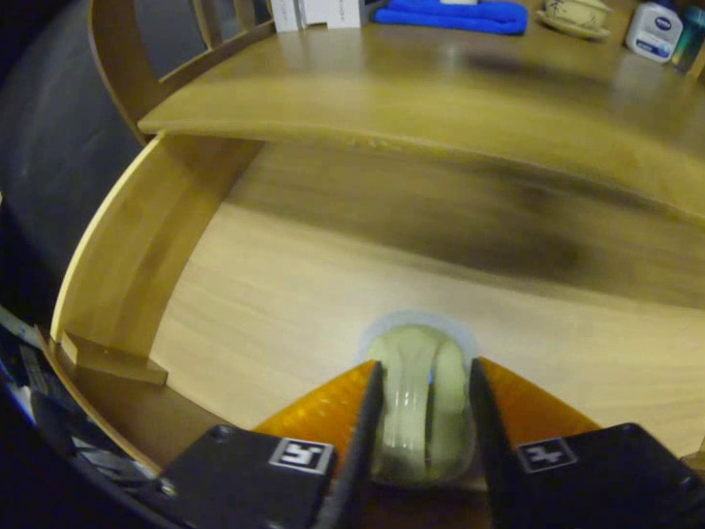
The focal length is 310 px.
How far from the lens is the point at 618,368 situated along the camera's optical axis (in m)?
0.151

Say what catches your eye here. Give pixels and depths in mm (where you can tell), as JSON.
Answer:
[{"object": "blue towel", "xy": [453, 15], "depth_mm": 174}, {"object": "pale green cup", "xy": [422, 411]}, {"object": "open drawer", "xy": [307, 295], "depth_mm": 229}]

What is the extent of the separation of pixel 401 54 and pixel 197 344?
28.6 cm

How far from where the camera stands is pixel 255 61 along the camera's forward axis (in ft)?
0.627

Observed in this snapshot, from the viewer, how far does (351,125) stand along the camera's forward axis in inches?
4.69

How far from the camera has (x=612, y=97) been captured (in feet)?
0.355

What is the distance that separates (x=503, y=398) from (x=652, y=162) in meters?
0.135

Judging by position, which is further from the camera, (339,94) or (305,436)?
(339,94)

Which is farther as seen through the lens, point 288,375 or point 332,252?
point 332,252

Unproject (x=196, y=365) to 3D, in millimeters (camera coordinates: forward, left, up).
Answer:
(220, 135, -95)

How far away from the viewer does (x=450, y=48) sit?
0.153m

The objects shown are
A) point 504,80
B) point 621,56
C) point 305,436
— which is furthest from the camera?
point 621,56

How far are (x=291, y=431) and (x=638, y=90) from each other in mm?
296

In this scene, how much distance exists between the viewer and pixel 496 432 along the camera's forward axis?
2.85 inches

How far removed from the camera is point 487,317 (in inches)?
7.58

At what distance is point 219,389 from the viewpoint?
0.683 feet

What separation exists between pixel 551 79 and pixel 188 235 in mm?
309

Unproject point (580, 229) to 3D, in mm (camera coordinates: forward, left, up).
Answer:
(205, -185, 31)
